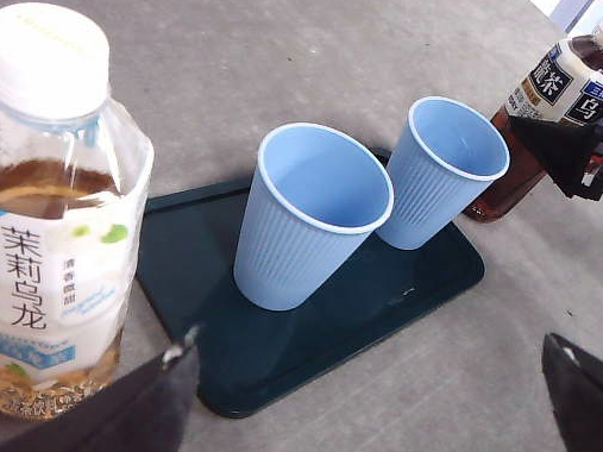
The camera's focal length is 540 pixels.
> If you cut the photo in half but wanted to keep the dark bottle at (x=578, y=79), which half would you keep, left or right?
right
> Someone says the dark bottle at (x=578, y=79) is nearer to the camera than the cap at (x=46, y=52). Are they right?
no
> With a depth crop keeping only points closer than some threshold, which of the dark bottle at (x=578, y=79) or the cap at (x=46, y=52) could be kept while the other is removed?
the cap
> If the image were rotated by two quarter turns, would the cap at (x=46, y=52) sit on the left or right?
right
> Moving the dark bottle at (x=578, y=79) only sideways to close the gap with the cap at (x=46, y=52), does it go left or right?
left
